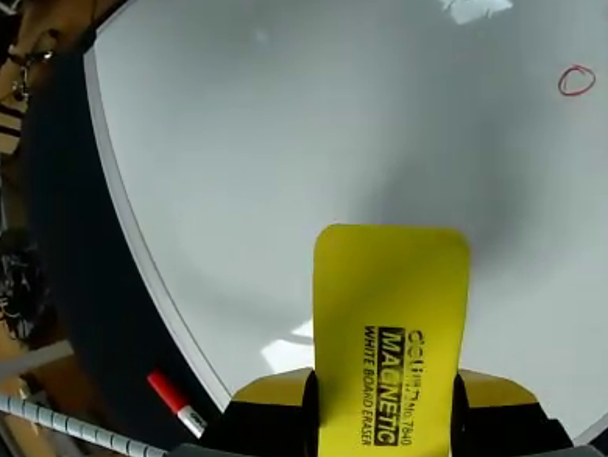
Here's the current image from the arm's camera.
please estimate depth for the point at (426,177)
The depth of the point at (426,177) is 18.9 centimetres.
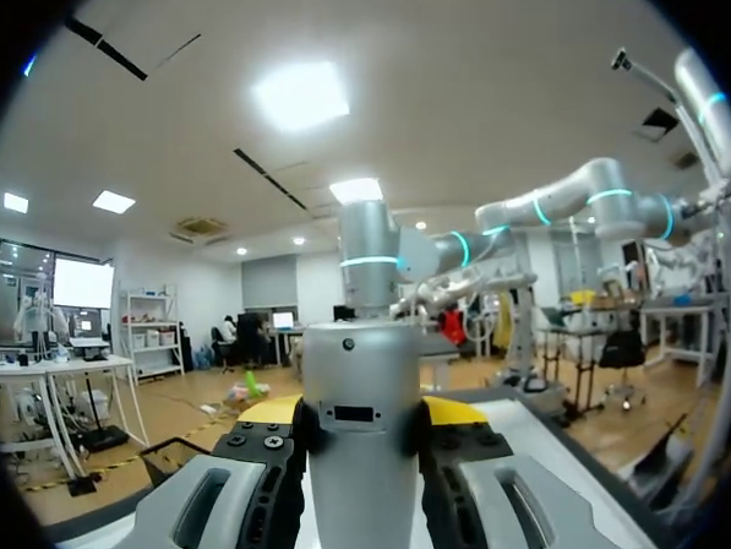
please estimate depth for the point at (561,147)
The depth of the point at (561,147) is 209.9 centimetres.
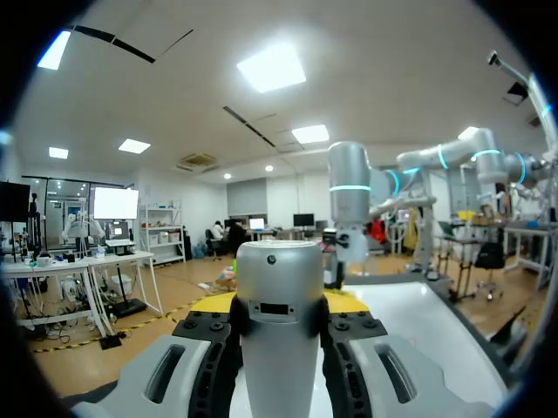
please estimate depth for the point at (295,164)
The depth of the point at (295,164) is 468.8 centimetres.
